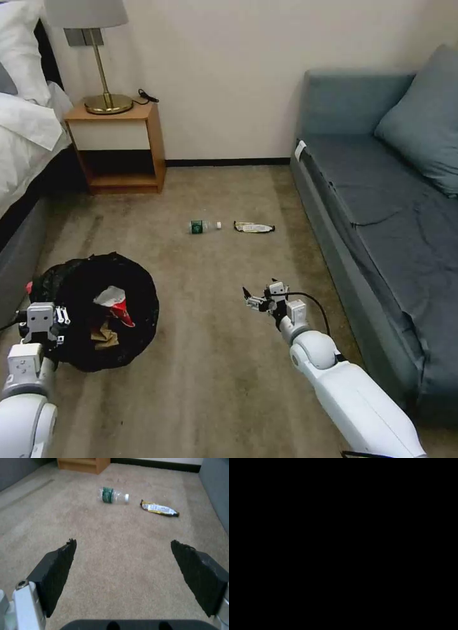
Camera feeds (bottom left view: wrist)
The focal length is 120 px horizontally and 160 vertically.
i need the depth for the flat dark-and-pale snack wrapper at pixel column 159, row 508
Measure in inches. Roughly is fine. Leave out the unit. 24
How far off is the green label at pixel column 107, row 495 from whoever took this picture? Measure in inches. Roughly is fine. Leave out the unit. 25
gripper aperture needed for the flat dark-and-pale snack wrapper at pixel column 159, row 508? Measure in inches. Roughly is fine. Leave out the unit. 2
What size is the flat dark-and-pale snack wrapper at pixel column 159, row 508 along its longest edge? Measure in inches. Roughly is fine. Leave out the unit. 8
